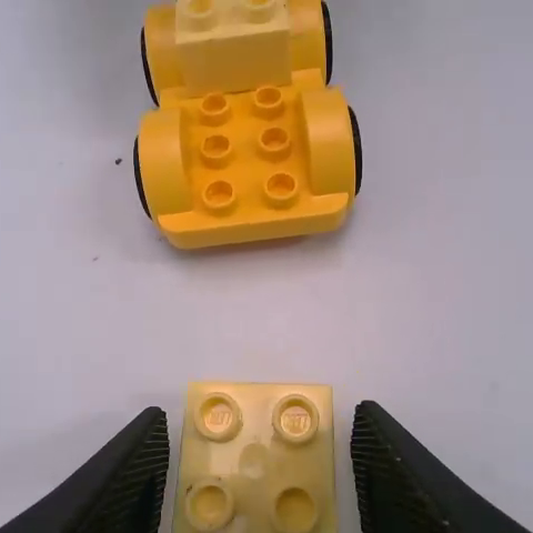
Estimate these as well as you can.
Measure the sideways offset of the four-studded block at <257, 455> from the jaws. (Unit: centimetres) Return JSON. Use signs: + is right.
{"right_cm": -0.1}
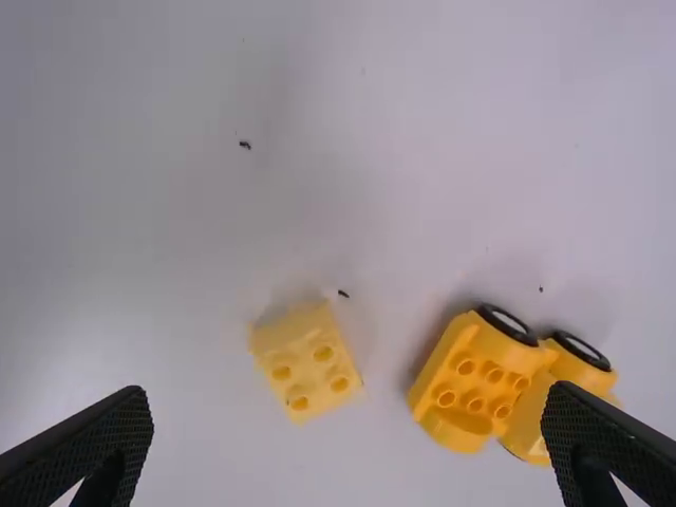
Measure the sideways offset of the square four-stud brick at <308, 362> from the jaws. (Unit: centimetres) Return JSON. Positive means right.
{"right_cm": -1.4}
